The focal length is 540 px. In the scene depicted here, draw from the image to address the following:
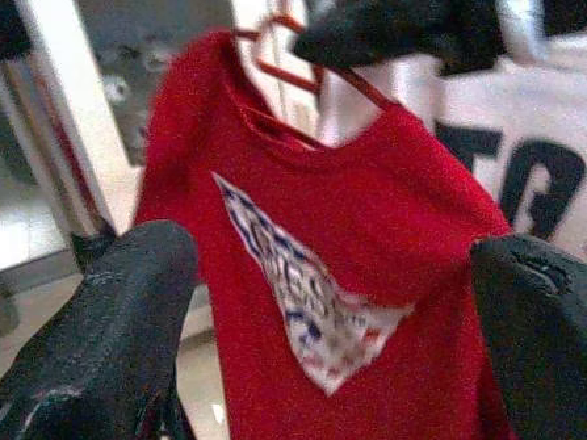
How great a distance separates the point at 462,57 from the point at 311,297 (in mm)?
259

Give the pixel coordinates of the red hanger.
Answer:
(285,75)

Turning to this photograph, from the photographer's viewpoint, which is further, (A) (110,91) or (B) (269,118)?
(A) (110,91)

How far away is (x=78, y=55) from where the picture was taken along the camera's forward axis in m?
0.773

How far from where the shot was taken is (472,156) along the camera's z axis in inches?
18.57

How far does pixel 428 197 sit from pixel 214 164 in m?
0.204

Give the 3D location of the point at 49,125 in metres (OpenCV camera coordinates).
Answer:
(-0.141, -0.054, 0.304)

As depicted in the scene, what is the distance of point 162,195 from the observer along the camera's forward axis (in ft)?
1.612

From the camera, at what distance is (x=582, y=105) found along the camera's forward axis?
41.4 cm

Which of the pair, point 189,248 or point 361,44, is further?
point 361,44

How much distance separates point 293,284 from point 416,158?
197 mm

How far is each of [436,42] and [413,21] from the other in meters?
0.015

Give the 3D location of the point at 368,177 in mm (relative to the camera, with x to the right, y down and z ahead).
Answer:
(45, -25, 325)

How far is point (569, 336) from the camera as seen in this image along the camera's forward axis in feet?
0.232

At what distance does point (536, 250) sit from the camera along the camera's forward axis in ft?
0.286

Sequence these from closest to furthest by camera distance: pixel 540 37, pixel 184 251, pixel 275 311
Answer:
pixel 184 251
pixel 540 37
pixel 275 311

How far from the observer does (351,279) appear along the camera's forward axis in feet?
1.266

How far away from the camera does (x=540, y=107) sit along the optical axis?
42.7 cm
